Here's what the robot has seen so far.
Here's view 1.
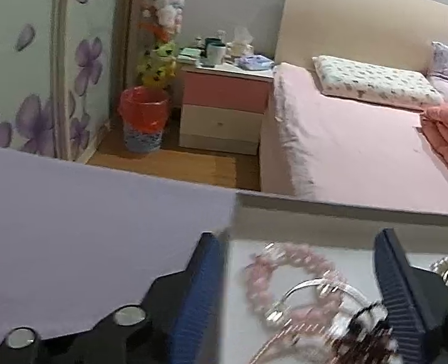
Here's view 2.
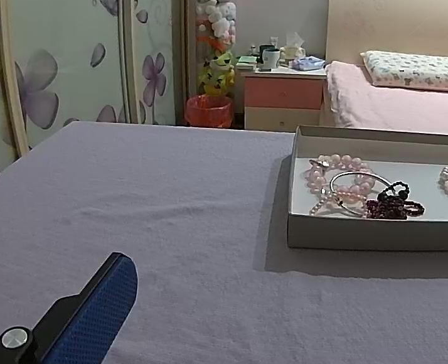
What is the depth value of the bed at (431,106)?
1.55 m
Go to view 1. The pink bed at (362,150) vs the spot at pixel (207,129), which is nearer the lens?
The pink bed at (362,150)
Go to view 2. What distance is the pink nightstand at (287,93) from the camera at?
2.06 m
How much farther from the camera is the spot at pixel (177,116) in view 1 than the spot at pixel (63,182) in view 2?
1.73 m
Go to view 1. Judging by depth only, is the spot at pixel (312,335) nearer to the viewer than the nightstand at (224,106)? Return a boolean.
True
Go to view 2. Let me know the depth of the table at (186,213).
0.38 m
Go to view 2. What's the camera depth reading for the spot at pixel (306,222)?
0.31 m
